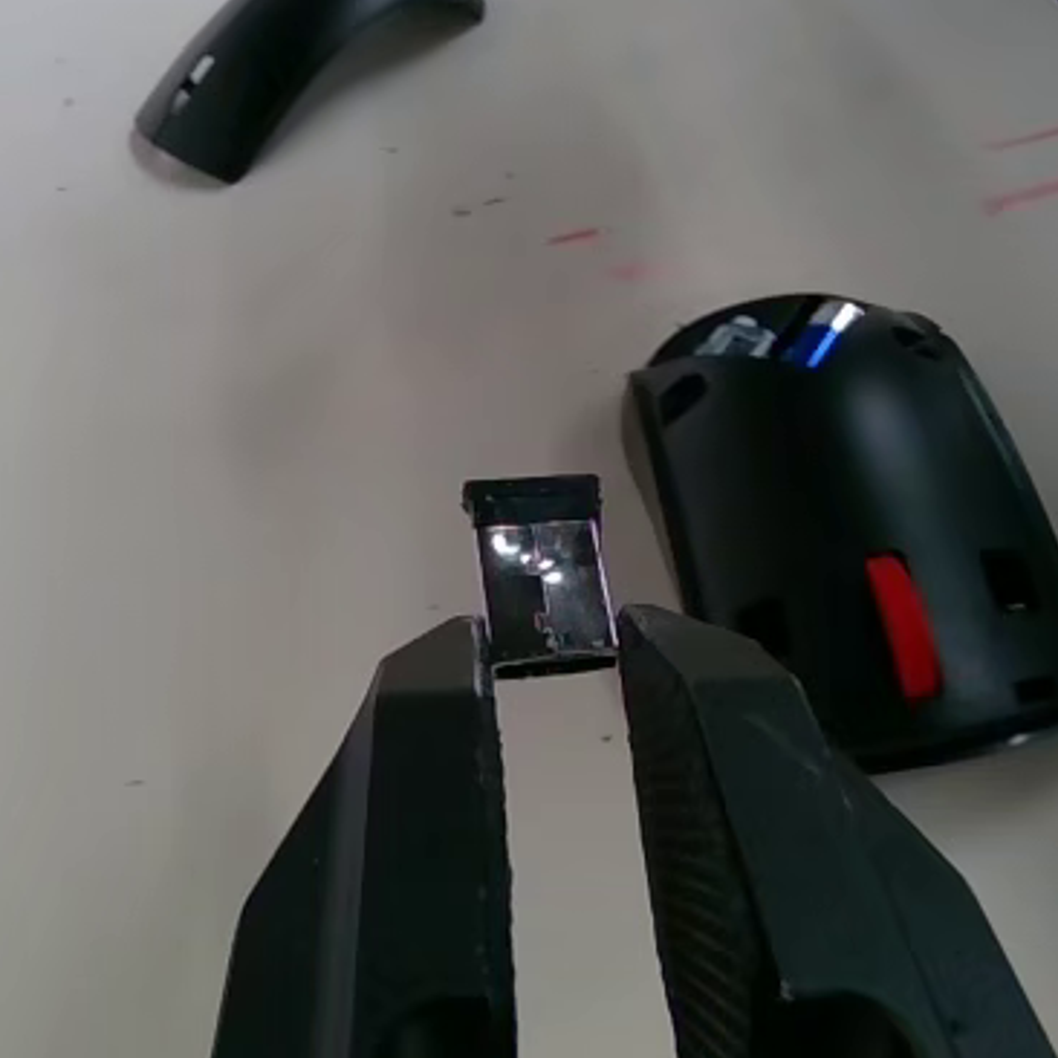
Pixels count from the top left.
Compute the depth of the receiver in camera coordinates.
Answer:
Depth: 11 centimetres.
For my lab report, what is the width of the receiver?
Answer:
Around 1 centimetre, I'd say.
